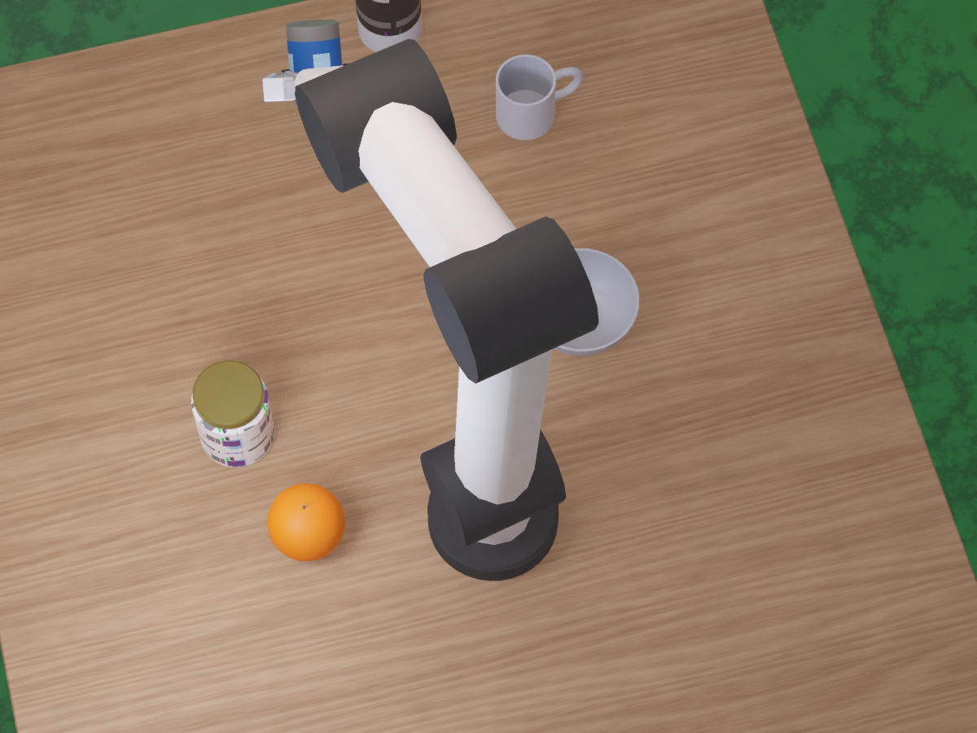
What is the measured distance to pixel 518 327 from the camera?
2.12m

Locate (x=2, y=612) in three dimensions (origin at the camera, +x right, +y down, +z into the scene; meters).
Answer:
(-0.515, 0.261, 2.674)

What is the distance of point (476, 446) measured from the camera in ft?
7.94

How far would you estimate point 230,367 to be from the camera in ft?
8.77

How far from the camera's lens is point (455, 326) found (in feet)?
7.02

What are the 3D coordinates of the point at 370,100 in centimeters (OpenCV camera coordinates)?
(-10.7, -24.1, 228.1)

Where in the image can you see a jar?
[233,414]

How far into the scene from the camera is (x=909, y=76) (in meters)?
3.93

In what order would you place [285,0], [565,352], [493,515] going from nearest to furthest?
[493,515] → [565,352] → [285,0]

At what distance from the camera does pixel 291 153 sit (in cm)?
291.5

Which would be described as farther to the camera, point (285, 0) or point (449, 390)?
point (285, 0)

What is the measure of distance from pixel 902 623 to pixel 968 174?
134.6 centimetres

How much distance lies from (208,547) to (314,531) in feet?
0.45

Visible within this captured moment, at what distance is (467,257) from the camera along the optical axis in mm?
2140

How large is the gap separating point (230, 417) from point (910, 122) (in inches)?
63.26

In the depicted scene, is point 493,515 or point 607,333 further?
point 607,333

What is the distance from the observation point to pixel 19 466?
274.6 centimetres

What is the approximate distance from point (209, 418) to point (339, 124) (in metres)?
0.49
